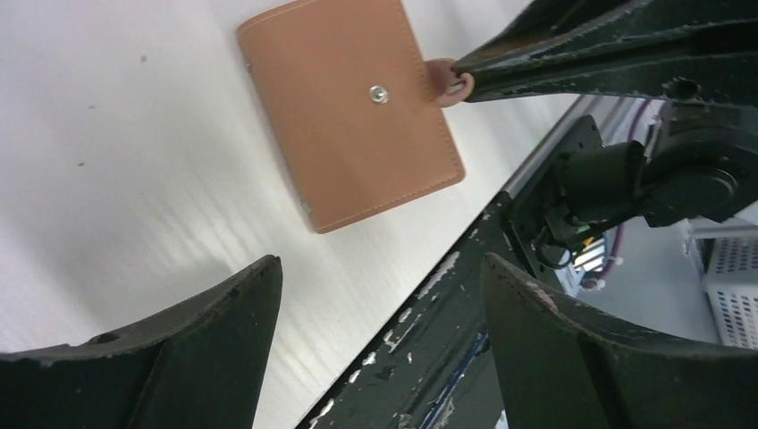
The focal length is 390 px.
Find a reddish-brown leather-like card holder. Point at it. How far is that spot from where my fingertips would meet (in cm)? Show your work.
Where the fingertips would meet: at (380, 264), depth ≈ 14.9 cm
Reddish-brown leather-like card holder: at (338, 71), depth ≈ 17.5 cm
Forward = object depth - fingertip depth = 17.5 - 14.9 = 2.6 cm
Right of the fingertips ≈ -1.9 cm
Down from the fingertips ≈ -8.4 cm
Total distance = sqrt(forward^2 + right^2 + down^2) = sqrt(2.6^2 + (-1.9)^2 + (-8.4)^2) = 9.0 cm
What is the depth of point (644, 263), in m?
0.465
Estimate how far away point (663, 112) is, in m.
0.281
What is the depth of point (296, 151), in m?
0.185
